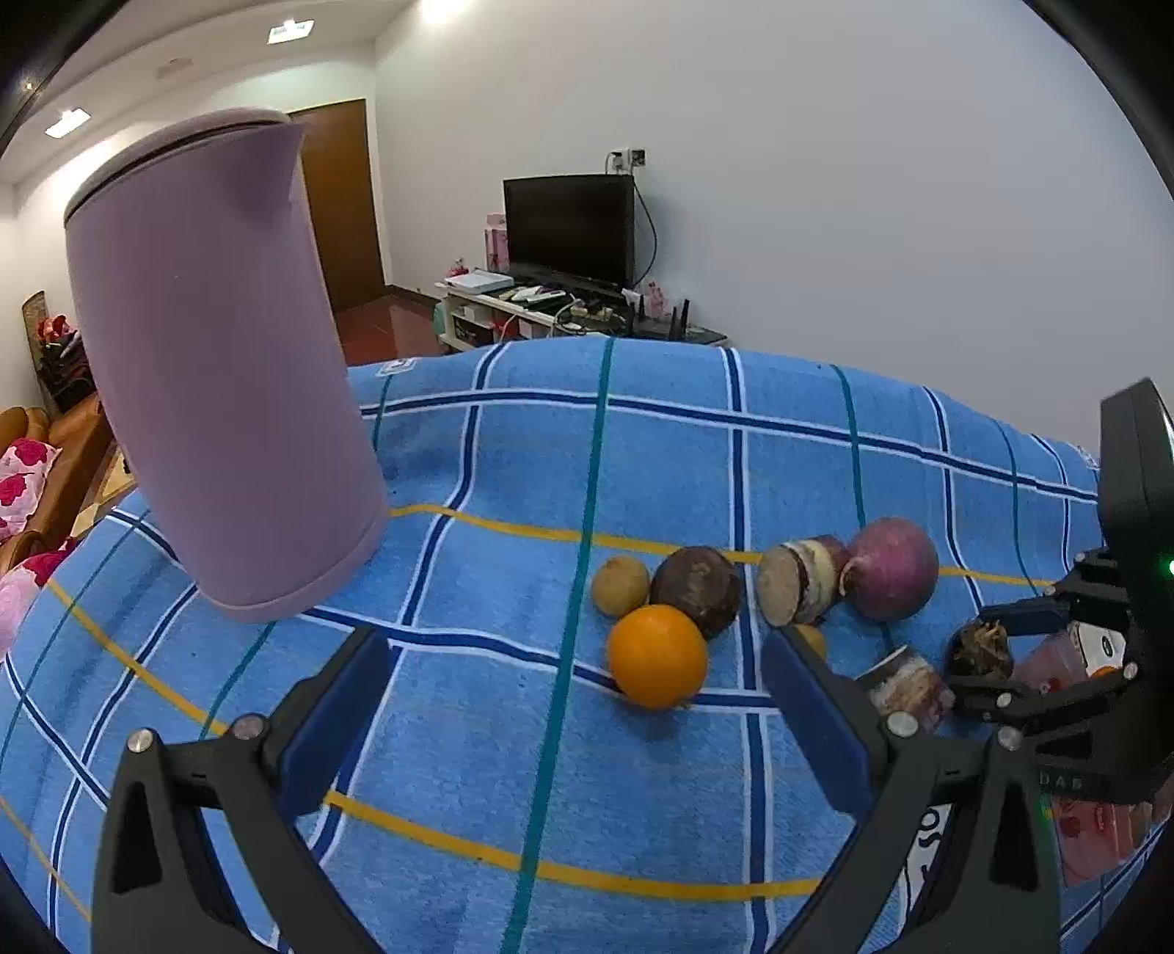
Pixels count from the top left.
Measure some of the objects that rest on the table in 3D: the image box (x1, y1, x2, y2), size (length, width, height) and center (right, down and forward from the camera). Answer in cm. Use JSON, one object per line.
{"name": "orange fruit", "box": [607, 605, 708, 710], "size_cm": [3.4, 3.2, 2.2], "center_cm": [2.6, 6.8, 15.2]}

